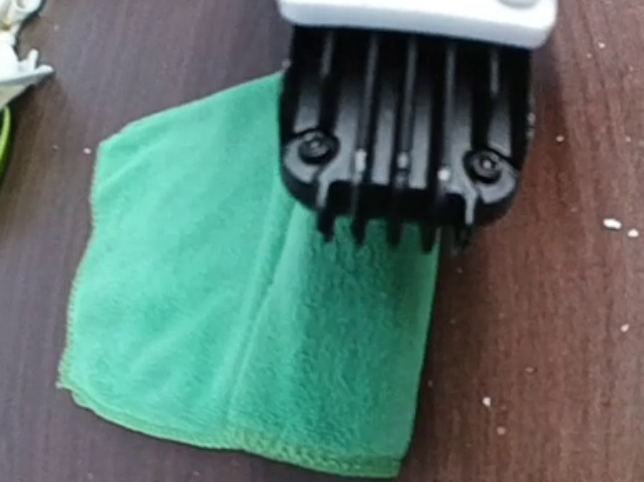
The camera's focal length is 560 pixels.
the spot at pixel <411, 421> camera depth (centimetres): 15
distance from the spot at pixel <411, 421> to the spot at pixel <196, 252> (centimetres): 11
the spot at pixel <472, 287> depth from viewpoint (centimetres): 17
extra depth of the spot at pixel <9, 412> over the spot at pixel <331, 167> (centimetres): 23
